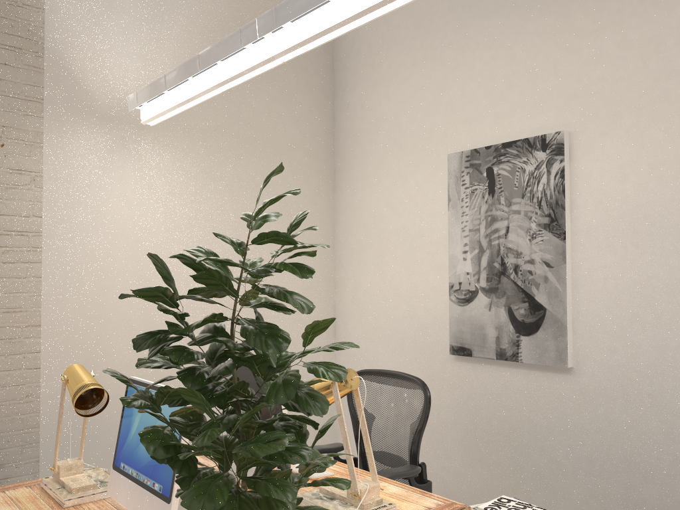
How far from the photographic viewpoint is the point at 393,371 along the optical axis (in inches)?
122

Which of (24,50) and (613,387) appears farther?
(24,50)

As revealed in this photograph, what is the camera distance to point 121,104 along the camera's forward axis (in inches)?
130

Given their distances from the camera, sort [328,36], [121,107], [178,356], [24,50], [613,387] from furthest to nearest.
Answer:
[121,107] > [24,50] > [613,387] > [328,36] > [178,356]

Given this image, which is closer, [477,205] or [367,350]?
[477,205]

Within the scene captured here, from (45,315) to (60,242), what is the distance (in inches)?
15.2

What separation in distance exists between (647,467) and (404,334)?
1.56 meters

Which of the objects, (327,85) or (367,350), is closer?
(367,350)

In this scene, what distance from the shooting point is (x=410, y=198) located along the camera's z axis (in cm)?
377

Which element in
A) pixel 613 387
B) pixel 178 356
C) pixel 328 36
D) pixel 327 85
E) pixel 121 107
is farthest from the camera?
pixel 327 85

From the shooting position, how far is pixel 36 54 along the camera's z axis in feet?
9.89

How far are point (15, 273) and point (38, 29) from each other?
1.26 metres

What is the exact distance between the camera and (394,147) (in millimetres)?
3886

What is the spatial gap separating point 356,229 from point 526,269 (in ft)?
4.57

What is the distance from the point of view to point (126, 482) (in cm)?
200

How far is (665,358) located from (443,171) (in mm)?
1592

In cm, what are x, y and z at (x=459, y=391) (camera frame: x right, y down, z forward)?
(70, 75, 345)

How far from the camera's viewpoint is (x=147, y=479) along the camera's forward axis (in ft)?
6.22

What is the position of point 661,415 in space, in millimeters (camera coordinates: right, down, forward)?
(1433, 675, 2628)

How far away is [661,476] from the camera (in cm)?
262

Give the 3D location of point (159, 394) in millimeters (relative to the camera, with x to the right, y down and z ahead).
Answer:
(-340, 245, 1111)

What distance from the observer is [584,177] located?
9.56 ft

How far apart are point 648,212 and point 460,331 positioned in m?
1.18
